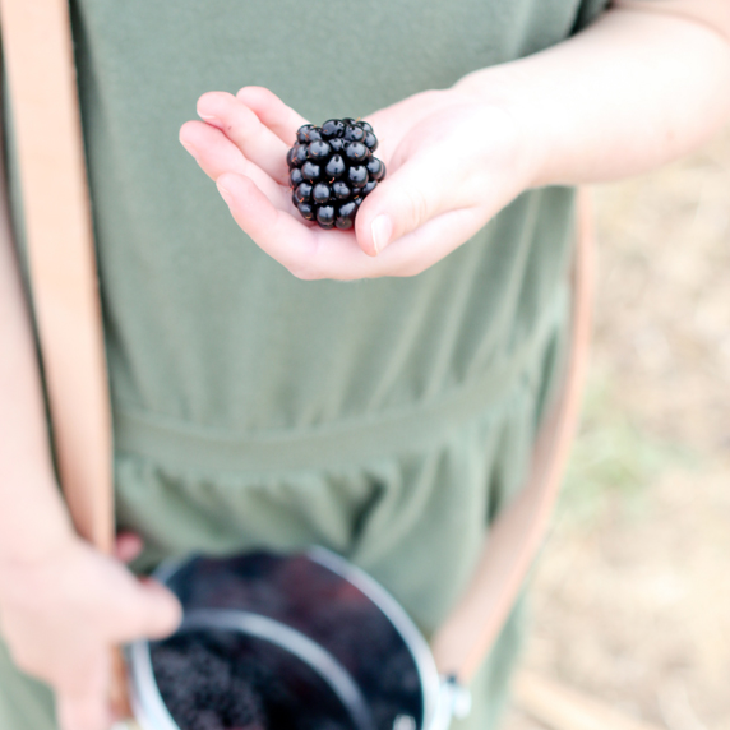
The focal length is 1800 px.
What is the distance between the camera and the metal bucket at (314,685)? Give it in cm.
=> About 68.1 centimetres
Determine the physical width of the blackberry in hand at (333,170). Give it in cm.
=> About 2.5 centimetres
